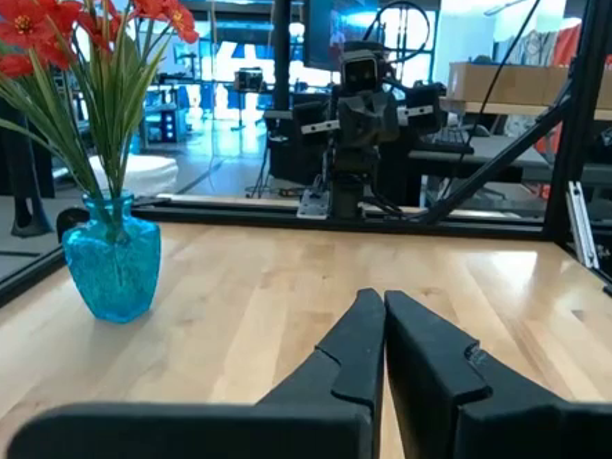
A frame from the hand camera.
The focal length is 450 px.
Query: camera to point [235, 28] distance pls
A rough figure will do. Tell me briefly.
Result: I'd estimate 4667 mm.
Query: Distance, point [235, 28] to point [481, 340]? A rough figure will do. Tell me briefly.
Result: Roughly 4829 mm.
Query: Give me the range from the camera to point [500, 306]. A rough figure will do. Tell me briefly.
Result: About 513 mm from the camera.
